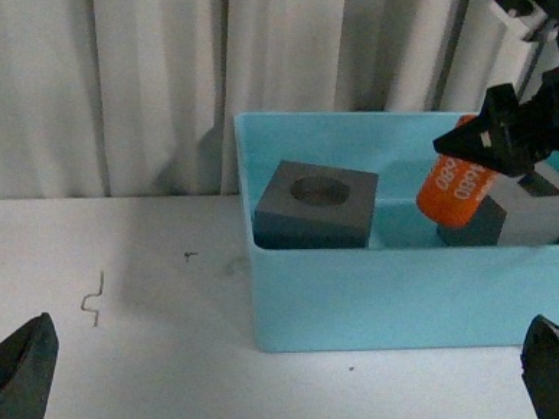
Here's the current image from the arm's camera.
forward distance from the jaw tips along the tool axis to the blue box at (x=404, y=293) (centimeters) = 24
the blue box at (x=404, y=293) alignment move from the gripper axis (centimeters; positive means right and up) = 12, -19
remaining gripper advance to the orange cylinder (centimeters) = 30
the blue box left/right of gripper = right
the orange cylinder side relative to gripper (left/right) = right
